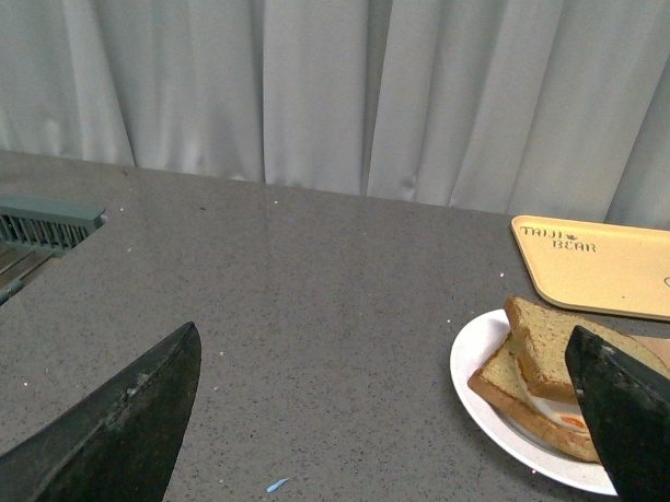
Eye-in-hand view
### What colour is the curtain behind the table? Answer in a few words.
Light grey

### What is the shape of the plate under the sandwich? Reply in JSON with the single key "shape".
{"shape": "round"}

### What's the camera depth reading for the grey vent at pixel (x=38, y=226)? Report lengths in centimeters. Answer in JSON.
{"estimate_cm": 68.0}

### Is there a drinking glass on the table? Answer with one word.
No

